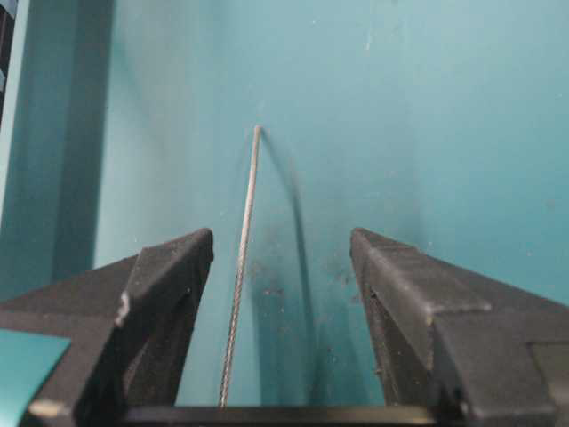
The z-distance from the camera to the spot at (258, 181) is twenty centimetres.
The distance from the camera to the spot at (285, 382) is eighteen centimetres.
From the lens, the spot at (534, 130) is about twenty centimetres away.
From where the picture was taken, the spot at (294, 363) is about eighteen centimetres away.
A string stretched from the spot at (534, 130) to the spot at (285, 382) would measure twelve centimetres.
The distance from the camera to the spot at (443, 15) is twenty-one centimetres.
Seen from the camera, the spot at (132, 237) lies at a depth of twenty centimetres.
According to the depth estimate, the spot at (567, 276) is nineteen centimetres from the camera.
